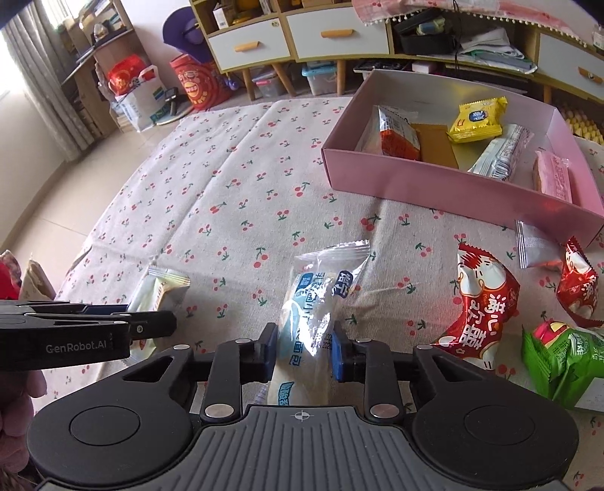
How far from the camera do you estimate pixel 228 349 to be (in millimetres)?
85

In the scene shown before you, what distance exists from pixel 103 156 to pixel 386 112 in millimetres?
2031

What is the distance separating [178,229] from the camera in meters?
0.270

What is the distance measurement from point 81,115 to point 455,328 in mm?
2638

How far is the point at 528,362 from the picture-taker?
0.122 meters

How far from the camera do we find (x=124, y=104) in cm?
125.7

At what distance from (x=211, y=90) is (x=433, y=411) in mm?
1544

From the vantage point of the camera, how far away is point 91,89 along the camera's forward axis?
1405 millimetres

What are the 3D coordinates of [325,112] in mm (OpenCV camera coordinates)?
(28, -192, 330)

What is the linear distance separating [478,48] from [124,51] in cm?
193.9

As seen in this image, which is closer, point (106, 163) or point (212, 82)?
point (212, 82)

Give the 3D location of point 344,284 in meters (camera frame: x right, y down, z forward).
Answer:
(0.019, 0.011, 0.130)

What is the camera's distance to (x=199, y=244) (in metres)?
0.248

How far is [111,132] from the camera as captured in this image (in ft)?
5.758

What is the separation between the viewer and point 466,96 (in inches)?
10.28

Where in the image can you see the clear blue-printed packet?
(313,302)

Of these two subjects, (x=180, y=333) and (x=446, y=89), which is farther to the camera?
(x=446, y=89)

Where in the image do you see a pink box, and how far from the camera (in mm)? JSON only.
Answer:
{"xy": [434, 185], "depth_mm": 189}

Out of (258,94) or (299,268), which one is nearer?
(299,268)
